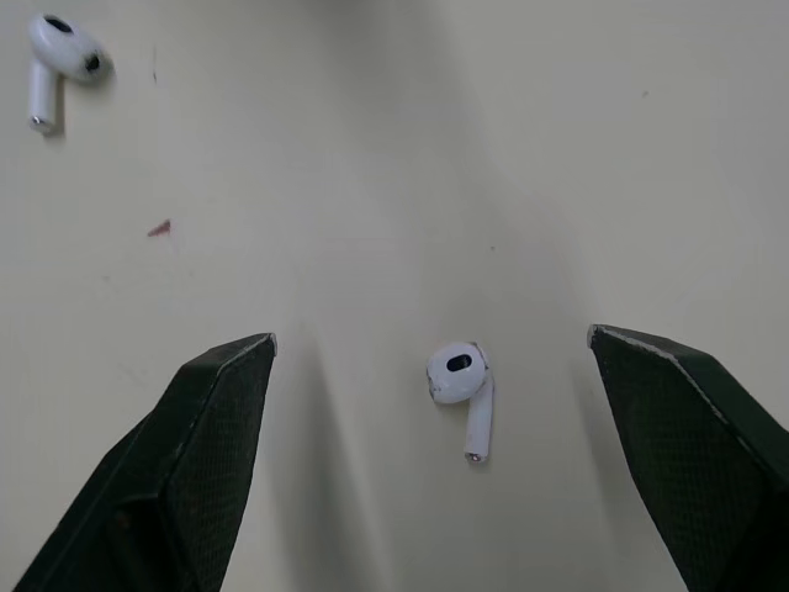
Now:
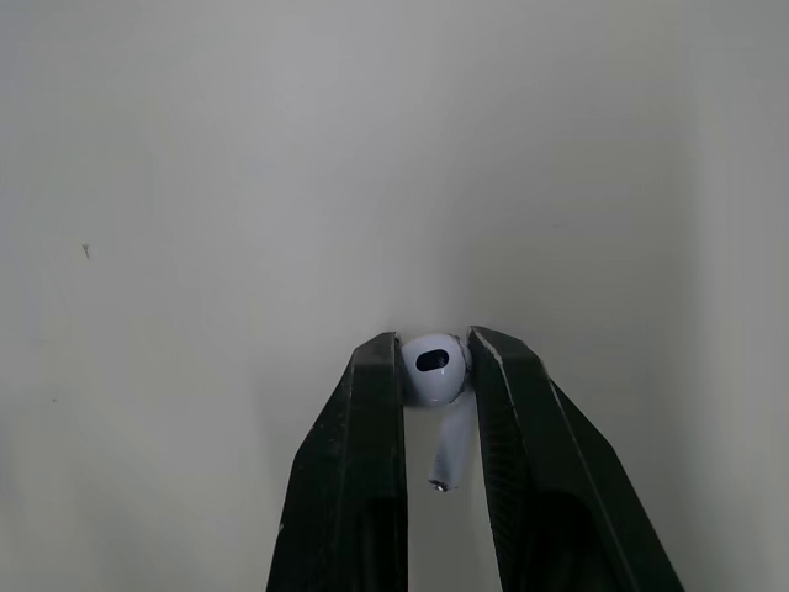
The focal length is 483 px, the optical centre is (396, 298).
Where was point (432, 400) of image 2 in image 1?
moved
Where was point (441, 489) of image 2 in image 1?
moved
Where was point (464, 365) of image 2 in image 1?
moved
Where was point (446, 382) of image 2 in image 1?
moved
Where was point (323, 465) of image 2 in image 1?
on the gripper
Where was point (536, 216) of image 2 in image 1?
out of view
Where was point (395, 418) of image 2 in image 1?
on the gripper
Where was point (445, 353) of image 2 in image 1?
moved
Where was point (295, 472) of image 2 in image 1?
on the gripper
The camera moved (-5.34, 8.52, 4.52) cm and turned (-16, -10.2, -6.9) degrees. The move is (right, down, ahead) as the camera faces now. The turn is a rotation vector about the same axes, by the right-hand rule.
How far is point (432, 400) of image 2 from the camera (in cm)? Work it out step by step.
Match in image 1: it moved, so can't triangulate
Estimated depth ≈ 9.5 cm
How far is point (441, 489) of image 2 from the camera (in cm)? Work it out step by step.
Match in image 1: it moved, so can't triangulate
Estimated depth ≈ 10.0 cm
